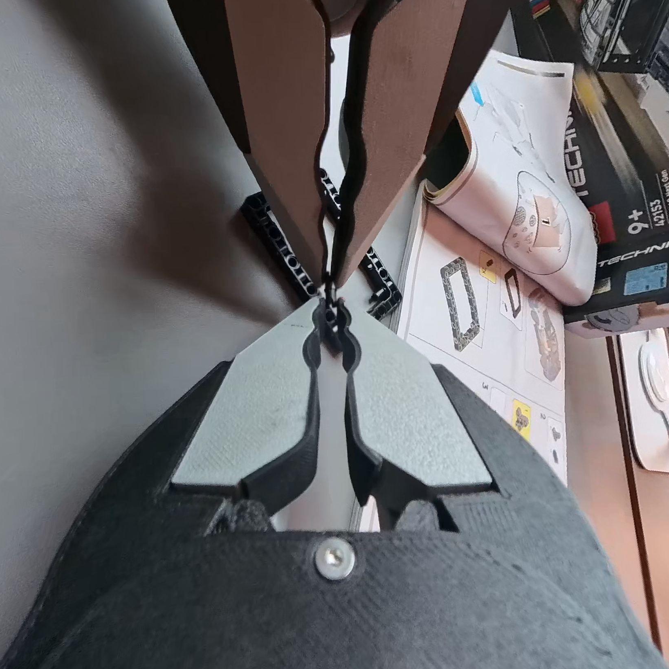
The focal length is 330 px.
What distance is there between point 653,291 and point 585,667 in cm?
31.2

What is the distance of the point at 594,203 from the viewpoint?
0.317 meters

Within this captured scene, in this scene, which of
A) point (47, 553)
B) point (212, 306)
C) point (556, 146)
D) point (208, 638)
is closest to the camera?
point (208, 638)

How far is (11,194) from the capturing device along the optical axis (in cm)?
11.2

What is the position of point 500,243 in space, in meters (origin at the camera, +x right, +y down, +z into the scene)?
(0.119, -0.066, 0.237)

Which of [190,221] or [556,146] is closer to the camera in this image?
[190,221]

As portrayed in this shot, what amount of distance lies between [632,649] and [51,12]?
241 mm

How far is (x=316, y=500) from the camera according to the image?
0.152m

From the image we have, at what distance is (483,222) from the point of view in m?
0.221

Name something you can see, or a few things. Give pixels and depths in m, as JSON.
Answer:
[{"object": "white paper parts bag", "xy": [514, 194], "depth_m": 0.217}, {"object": "grey table", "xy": [46, 236], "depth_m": 0.115}]

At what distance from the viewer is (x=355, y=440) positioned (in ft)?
0.243

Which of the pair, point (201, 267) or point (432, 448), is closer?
point (432, 448)

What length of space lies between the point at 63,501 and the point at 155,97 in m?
0.163

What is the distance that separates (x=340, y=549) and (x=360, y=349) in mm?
59

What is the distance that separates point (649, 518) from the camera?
34.6cm

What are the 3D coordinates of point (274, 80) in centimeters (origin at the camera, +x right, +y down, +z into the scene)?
(-1.7, -7.1, 9.1)

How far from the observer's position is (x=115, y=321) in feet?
0.400

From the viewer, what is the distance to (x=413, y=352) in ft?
0.335
